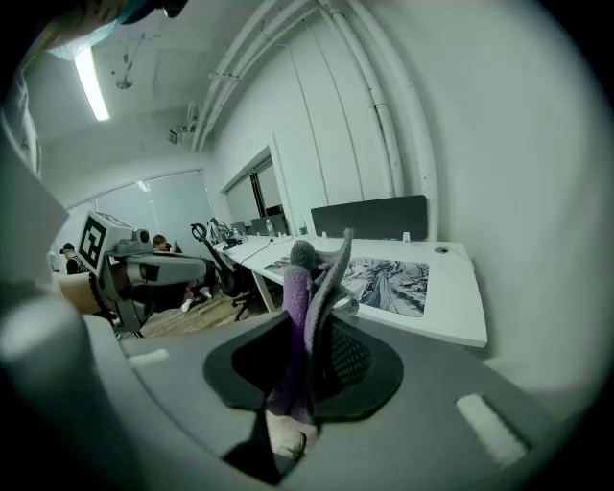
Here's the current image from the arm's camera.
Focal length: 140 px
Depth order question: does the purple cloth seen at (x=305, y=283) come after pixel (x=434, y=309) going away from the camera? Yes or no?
No
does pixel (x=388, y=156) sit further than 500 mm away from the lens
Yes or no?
Yes
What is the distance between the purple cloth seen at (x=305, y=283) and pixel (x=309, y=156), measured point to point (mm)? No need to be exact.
1258
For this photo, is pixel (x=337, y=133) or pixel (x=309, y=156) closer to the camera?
pixel (x=337, y=133)
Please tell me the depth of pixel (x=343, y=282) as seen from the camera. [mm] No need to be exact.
533
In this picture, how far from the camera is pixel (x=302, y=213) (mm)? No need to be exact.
1398
